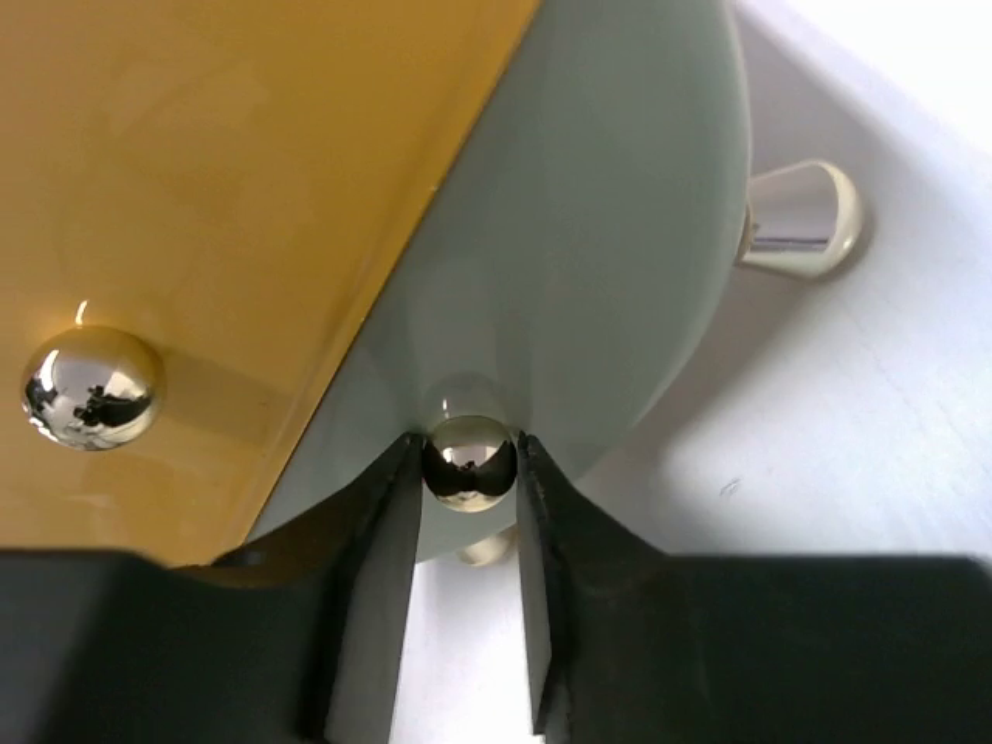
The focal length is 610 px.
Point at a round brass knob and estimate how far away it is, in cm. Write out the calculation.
Pixel: (95, 380)
Endpoints: (93, 327), (93, 450)
Size in the image = 450 - 327 = 123 px
Actual size ≈ 2.3 cm
Depth = focal length * actual size / size in the image = 610 * 2.3 / 123 = 11.4 cm
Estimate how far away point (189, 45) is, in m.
0.077
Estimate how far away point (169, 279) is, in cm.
10.1
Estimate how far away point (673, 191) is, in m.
0.101
